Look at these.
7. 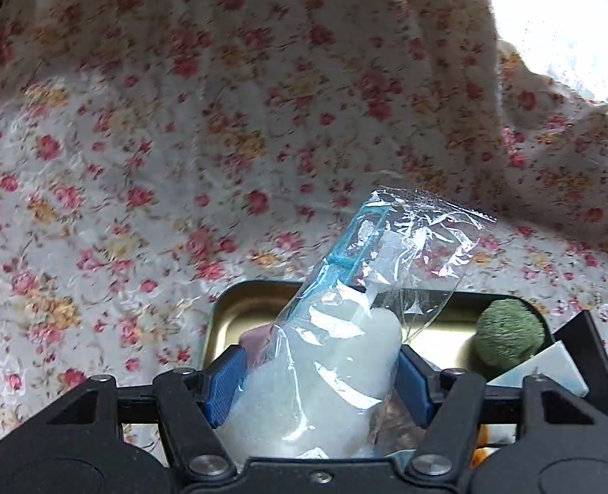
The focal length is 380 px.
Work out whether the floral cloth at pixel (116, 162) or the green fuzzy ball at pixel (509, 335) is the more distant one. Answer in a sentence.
It's the floral cloth.
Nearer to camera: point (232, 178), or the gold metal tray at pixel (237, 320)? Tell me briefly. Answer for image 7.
the gold metal tray at pixel (237, 320)
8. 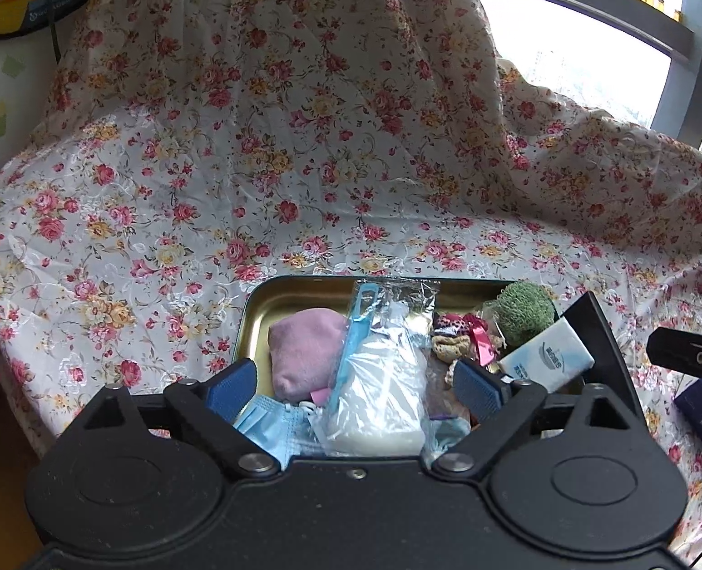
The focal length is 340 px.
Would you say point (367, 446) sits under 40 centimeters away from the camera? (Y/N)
Y
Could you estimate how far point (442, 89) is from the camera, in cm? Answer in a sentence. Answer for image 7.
It's roughly 41.7 centimeters from the lens.
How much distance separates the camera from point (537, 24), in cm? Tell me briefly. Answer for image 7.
Roughly 52.7 centimeters.
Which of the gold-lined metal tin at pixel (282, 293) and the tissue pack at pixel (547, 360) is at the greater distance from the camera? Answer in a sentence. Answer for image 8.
I'd go with the gold-lined metal tin.
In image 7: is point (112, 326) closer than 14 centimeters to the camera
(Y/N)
N
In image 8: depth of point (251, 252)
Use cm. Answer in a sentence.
I'd estimate 37.8 centimeters.
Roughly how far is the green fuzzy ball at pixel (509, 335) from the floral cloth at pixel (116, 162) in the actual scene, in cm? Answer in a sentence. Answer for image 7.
That's roughly 39.5 centimeters.
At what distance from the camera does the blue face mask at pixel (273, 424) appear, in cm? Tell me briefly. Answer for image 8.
Looks like 21.2 centimeters.
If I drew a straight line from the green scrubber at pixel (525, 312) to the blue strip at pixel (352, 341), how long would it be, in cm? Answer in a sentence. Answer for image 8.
My estimate is 16.2 centimeters.
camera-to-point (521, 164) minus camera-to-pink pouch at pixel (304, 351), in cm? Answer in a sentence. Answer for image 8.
Point (521, 164) is farther by 16.6 centimeters.
